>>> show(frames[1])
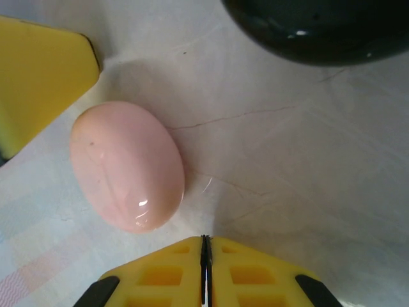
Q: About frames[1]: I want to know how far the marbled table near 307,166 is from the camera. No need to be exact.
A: Roughly 7 cm
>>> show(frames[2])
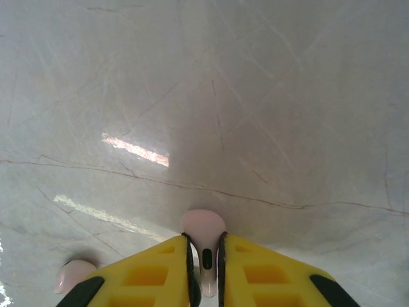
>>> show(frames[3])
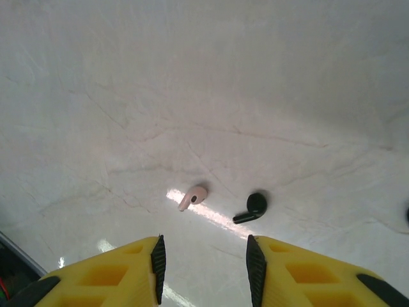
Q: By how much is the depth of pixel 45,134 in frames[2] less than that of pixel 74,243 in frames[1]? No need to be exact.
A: 9 cm
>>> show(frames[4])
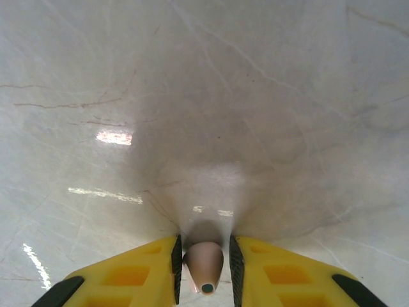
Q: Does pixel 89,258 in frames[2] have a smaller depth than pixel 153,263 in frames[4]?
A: No
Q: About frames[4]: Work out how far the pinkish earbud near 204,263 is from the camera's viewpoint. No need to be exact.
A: Roughly 8 cm
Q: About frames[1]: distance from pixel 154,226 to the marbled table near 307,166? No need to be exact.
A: Roughly 5 cm
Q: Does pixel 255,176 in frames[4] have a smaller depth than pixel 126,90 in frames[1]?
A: Yes
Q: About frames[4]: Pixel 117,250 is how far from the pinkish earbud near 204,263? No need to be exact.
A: Roughly 4 cm
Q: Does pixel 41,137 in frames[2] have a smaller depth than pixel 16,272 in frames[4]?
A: Yes
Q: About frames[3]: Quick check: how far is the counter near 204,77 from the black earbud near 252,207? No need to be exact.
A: Roughly 11 cm
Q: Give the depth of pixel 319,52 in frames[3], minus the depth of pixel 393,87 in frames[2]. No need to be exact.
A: 10 cm
